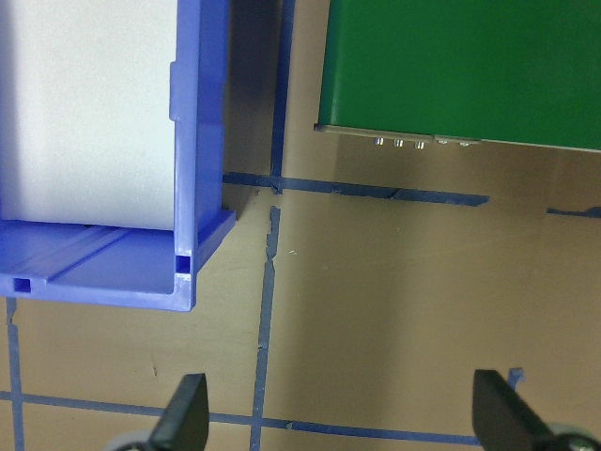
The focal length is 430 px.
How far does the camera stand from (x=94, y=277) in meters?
0.268

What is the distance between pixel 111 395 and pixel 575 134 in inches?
17.94

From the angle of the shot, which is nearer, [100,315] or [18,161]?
[18,161]

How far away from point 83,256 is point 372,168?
23.1 cm

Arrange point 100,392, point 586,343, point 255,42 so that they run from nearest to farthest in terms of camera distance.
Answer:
point 255,42 < point 586,343 < point 100,392

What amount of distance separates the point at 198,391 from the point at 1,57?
33.2 centimetres

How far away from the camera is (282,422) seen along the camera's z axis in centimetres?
42.6

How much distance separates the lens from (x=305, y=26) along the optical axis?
1.133ft

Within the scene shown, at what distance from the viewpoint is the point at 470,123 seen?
0.290 meters

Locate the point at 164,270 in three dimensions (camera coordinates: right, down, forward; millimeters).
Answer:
(-92, 29, 287)

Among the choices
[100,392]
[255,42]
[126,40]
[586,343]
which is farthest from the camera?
[100,392]

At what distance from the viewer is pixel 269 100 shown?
359 mm

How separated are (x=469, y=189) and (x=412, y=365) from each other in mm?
170

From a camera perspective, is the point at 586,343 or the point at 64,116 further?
the point at 586,343

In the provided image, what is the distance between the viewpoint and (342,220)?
1.243ft

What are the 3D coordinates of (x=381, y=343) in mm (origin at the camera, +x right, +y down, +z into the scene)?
(72, 109, 404)

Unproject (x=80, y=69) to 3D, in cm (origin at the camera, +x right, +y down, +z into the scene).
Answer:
(-17.0, -11.9, 33.0)

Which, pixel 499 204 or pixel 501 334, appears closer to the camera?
pixel 499 204

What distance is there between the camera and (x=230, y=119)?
1.193 feet

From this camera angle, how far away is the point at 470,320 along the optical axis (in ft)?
1.298

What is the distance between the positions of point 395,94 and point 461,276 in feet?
0.602

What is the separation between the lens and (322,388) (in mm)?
416

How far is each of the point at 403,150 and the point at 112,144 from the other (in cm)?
23.5
